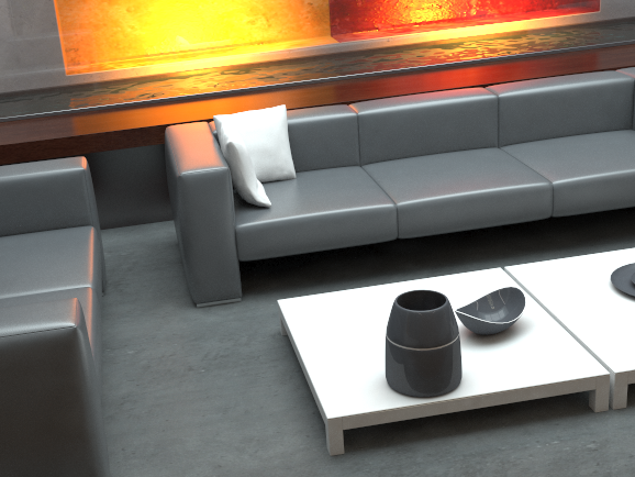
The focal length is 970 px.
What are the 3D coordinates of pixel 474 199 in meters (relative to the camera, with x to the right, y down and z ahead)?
(0.72, -0.18, 4.59)

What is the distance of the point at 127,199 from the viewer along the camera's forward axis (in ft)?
18.3

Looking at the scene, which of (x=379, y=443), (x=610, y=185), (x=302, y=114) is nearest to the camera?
(x=379, y=443)

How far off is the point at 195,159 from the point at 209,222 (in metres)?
0.30

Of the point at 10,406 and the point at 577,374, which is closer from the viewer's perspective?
the point at 10,406

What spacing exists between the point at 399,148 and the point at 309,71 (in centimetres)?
115

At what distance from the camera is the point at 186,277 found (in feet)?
14.9

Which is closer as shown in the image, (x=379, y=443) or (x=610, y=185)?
(x=379, y=443)

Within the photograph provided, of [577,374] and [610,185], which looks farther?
[610,185]

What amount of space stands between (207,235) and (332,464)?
145 cm

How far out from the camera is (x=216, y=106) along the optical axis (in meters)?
5.69

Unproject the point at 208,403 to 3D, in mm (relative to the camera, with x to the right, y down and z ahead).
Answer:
(-417, 631, 3687)

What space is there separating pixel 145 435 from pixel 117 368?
22.4 inches

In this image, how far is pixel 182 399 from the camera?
3729mm

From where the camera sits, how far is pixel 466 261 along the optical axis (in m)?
4.82

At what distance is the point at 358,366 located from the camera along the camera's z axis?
11.7 feet

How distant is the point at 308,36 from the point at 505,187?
6.25 feet

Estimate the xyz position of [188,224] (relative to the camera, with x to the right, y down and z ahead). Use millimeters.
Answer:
(-580, -62, 4348)

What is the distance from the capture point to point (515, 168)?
4866mm

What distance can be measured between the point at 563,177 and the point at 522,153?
0.44 metres

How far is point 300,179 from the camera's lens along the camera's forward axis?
194 inches

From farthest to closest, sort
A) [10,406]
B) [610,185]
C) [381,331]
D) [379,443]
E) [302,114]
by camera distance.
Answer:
[302,114]
[610,185]
[381,331]
[379,443]
[10,406]

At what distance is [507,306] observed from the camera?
3849 mm
